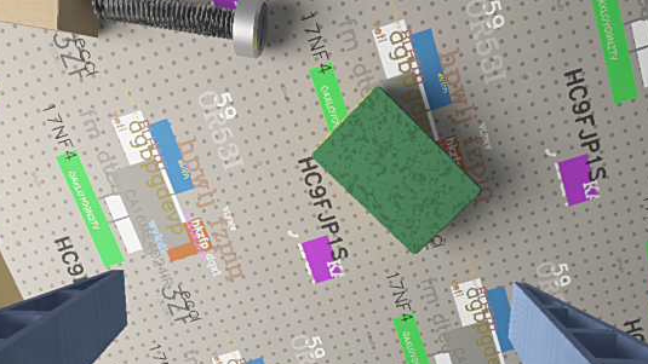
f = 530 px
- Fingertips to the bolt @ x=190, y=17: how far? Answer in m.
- The gap is 0.254 m.
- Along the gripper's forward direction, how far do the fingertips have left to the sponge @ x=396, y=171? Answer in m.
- The sponge @ x=396, y=171: 0.201 m.
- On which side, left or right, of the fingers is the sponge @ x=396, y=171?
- Confirmed: right.
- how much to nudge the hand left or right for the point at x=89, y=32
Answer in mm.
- Around 168 mm left.
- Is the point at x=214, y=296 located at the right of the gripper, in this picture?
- no
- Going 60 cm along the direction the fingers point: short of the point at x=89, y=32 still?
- no
